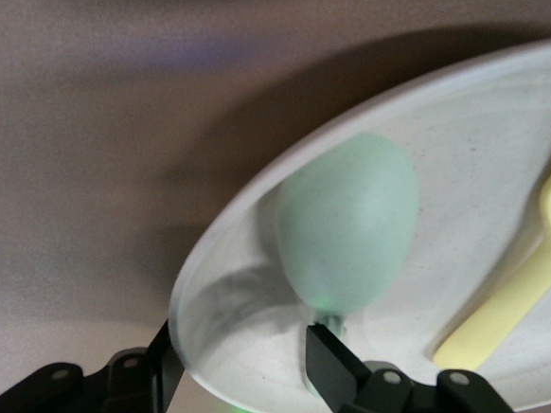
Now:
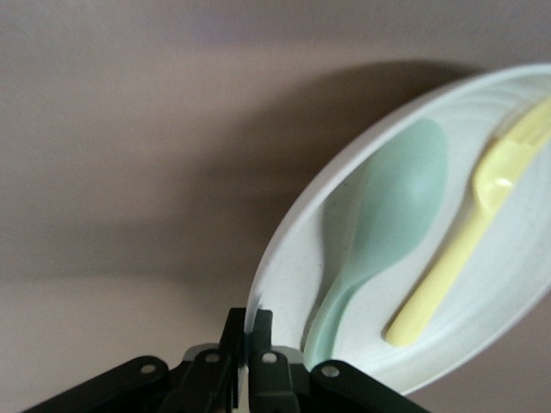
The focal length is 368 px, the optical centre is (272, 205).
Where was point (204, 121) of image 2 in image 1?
out of view
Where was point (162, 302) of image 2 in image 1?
[93, 200]
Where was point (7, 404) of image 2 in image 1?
out of view
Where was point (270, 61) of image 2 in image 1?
out of view
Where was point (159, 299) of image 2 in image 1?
[85, 194]
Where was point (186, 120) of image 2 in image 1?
out of view
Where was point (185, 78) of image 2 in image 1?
out of view
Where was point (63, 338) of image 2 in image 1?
out of view
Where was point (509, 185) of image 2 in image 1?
out of view
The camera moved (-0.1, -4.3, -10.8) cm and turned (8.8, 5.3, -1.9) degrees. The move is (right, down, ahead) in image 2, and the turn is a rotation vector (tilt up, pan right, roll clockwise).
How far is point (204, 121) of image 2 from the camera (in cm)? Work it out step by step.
In image 1: out of view, so can't triangulate
Depth by eye ≈ 15.6 cm
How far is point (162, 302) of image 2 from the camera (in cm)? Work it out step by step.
In image 1: (93, 200)
Lens distortion: small
With the camera's turn undone = (93, 200) rotated by (-8.8, -5.3, 1.9) degrees = (46, 251)
Disparity in x = 46 - 162 = -116 px
Pixels from centre = 46 - 272 = -226 px
Depth = (focal length · move right - pixels from centre · move ahead) / disparity = (368 · (-0.1) - (-226) · (-10.8)) / (-116) = (-36.8 - 2440.8) / (-116) = -2477.6 / (-116) = 21.4 cm
